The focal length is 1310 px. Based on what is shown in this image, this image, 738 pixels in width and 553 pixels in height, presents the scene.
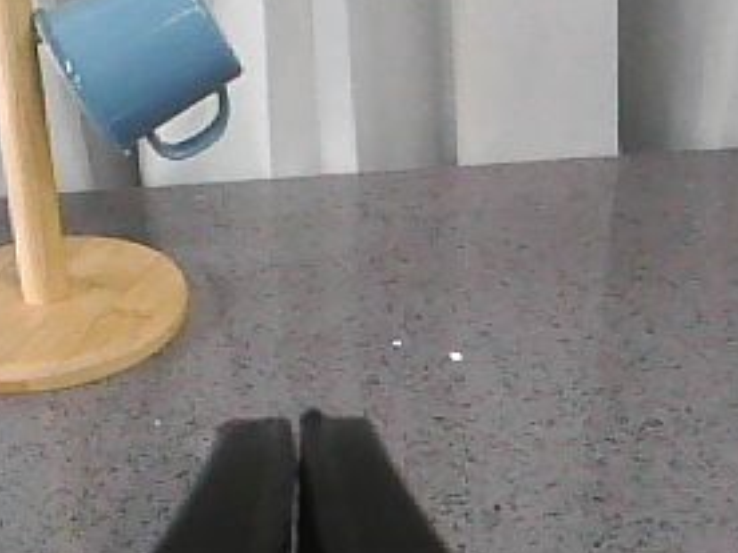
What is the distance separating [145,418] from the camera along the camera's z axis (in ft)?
1.79

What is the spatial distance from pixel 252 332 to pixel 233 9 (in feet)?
0.68

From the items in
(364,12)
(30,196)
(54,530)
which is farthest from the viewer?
(364,12)

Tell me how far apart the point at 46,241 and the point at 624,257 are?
11.12 inches

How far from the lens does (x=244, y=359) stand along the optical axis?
0.58 meters

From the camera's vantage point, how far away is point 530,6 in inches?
29.14

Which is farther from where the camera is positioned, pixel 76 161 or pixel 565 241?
pixel 76 161

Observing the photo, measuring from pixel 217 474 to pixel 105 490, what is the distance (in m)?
0.41

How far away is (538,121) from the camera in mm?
774

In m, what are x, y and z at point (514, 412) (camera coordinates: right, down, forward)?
(0.059, 0.055, 0.545)

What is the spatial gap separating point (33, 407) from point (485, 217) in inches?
10.67

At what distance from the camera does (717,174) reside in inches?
29.57

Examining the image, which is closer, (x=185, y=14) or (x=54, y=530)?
(x=54, y=530)

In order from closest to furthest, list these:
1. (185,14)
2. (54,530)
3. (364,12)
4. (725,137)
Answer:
1. (54,530)
2. (185,14)
3. (364,12)
4. (725,137)

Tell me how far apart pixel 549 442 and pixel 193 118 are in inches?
12.55

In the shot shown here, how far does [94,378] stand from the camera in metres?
0.57

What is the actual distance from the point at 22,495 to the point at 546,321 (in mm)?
247

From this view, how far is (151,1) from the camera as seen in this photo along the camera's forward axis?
0.55 m

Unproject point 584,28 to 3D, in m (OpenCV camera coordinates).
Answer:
(0.122, -0.141, 0.749)

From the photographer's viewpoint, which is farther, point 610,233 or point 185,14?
point 610,233

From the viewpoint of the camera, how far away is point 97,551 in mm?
470

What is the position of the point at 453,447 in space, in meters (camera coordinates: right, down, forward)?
(0.033, 0.067, 0.523)

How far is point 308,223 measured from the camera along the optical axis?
2.328 ft
